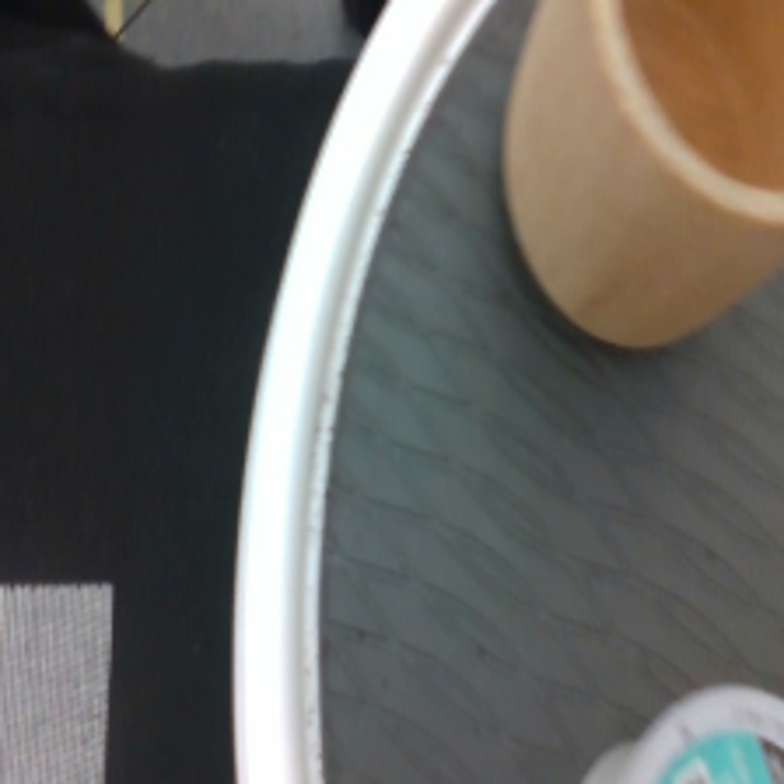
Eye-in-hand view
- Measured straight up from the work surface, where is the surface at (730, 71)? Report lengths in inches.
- ~1 in
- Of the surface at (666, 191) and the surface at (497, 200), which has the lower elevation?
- the surface at (497, 200)
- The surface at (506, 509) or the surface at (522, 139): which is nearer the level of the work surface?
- the surface at (506, 509)
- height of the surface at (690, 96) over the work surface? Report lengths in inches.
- ~1 in
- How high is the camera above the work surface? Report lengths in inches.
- ~8 in
